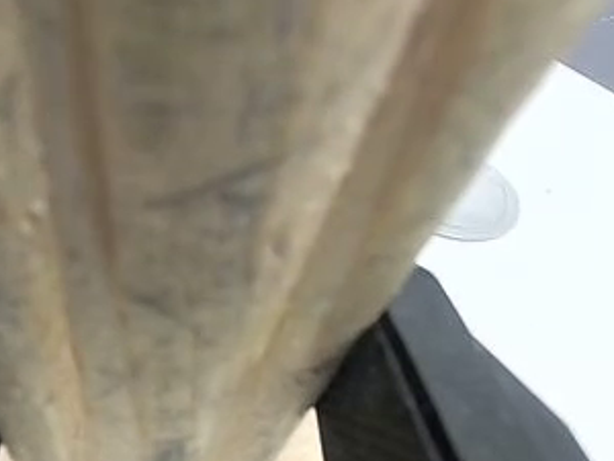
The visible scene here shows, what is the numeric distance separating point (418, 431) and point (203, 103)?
38 mm

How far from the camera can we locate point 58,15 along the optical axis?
35 mm

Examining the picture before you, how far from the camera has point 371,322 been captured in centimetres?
6.7

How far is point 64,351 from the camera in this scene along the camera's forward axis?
5.8 cm

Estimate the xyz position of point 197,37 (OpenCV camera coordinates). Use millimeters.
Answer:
(-6, -12, 36)

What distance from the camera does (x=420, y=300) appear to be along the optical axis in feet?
0.231

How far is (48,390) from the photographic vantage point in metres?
0.061

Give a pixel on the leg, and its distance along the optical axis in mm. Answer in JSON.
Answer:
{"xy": [189, 82], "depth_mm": 38}

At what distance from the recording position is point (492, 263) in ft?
0.657

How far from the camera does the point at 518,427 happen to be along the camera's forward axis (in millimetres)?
64

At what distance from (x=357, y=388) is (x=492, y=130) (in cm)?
3.3

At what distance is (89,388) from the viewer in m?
0.063

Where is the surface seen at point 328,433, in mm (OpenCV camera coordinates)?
(2, 24, 77)
